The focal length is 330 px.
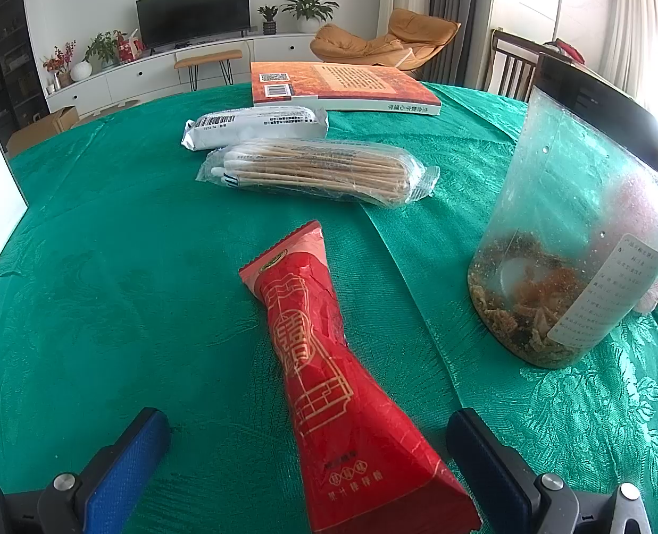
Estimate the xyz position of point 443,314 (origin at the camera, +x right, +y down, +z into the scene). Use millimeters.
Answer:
(53, 21, 144)

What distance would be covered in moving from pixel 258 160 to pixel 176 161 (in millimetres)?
95

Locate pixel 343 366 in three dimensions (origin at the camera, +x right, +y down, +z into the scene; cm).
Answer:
(0.4, 2.7, 8.7)

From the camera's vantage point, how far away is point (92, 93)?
1862mm

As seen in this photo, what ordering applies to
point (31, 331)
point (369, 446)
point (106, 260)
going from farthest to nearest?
1. point (106, 260)
2. point (31, 331)
3. point (369, 446)

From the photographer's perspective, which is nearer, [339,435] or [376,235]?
[339,435]

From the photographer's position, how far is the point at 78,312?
132 millimetres

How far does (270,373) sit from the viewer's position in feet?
0.391

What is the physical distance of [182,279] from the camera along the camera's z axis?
0.492 feet

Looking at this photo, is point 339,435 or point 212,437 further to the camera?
point 212,437

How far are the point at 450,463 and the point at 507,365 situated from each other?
5.4 centimetres

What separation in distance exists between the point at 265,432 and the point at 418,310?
0.085 metres

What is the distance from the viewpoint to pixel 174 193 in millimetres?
203

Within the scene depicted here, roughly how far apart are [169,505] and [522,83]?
2510 millimetres

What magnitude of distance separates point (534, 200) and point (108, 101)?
9.625 ft

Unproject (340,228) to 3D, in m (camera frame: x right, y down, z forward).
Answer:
(0.007, -0.022, 0.181)

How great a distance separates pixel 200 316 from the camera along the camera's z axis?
0.136 meters

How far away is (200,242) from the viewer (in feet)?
0.553

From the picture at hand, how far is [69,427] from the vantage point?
9.1 cm

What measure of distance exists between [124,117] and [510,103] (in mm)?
628

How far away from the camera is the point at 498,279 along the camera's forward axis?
0.133 meters

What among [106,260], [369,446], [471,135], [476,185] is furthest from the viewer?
[471,135]

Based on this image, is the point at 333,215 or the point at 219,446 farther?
the point at 333,215
